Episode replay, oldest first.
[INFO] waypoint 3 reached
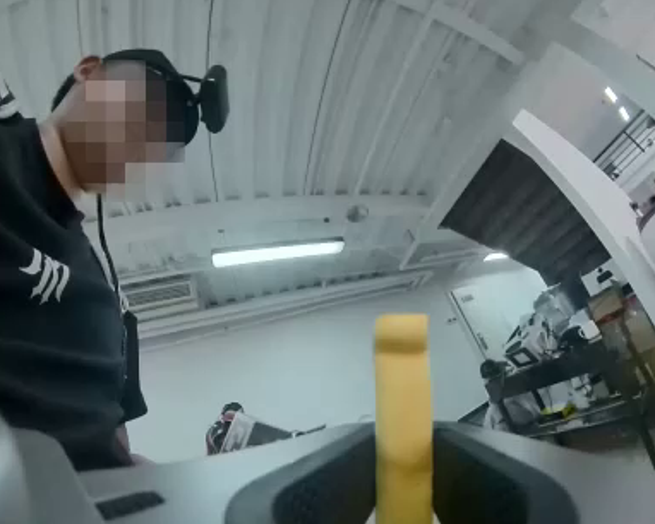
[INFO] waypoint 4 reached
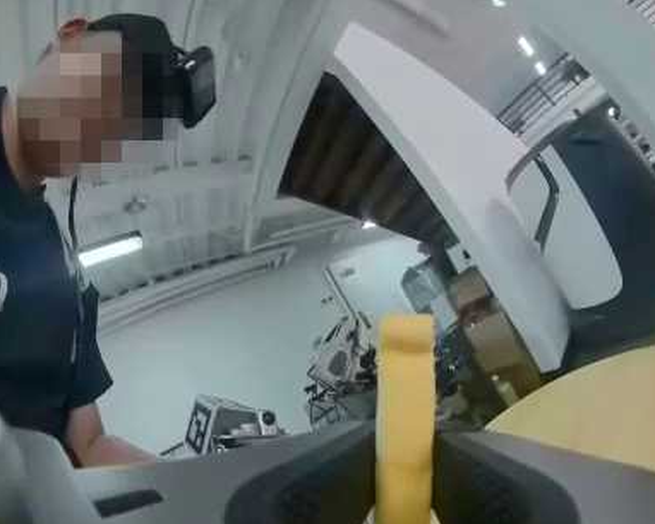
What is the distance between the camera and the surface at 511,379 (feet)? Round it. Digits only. 3
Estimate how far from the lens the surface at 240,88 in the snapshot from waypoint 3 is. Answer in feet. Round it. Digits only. 5
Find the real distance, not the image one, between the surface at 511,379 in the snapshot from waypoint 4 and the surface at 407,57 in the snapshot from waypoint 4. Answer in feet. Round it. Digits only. 10
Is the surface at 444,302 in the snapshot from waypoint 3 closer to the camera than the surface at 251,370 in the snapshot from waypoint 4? no
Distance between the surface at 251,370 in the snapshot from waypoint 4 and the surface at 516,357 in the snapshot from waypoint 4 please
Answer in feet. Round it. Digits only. 9
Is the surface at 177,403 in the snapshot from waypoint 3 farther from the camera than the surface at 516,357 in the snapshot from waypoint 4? yes
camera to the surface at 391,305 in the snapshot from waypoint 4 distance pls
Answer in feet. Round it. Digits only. 13
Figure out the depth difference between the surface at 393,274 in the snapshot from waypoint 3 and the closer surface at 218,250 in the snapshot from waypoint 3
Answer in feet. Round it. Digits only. 5
